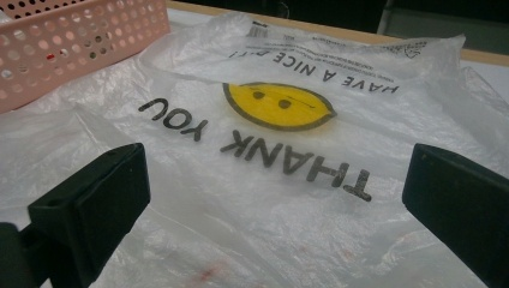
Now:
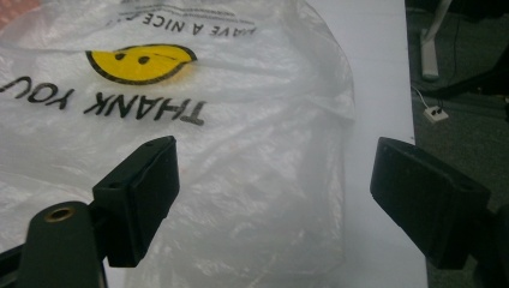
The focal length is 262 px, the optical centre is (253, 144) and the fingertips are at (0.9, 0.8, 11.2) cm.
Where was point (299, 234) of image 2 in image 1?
out of view
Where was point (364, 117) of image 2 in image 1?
out of view
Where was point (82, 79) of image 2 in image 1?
[216, 111]
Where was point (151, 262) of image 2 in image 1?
out of view
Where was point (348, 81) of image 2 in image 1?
out of view
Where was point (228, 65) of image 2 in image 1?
[373, 125]
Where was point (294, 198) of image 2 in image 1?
out of view
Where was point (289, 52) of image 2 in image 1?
[445, 123]
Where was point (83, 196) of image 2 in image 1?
[237, 260]
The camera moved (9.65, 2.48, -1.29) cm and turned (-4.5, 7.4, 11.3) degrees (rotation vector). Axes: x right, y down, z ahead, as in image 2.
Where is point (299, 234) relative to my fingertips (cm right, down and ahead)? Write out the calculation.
Same point in image 1: out of view, so can't triangulate
Depth by eye ≈ 14.6 cm
Right of the camera = (x - centre x) × depth / focal length = (299 - 253) × 14.6 / 262 = 2.6 cm
Down from the camera = (y - centre y) × depth / focal length = (234 - 144) × 14.6 / 262 = 5.0 cm
From the fingertips = (right, down, depth) - fingertips = (2.6, 5.0, 14.6) - (0.9, 0.8, 11.2) = (1.7, 4.2, 3.4) cm
Between the fingers? no
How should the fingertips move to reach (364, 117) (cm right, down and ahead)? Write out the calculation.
Same point in image 1: out of view, so can't triangulate
Depth by eye ≈ 20.8 cm
Right of the camera = (x - centre x) × depth / focal length = (364 - 253) × 20.8 / 262 = 8.8 cm
Down from the camera = (y - centre y) × depth / focal length = (117 - 144) × 20.8 / 262 = -2.1 cm
From the fingertips = (right, down, depth) - fingertips = (8.8, -2.1, 20.8) - (0.9, 0.8, 11.2) = (7.9, -2.9, 9.6) cm
Between the fingers? no
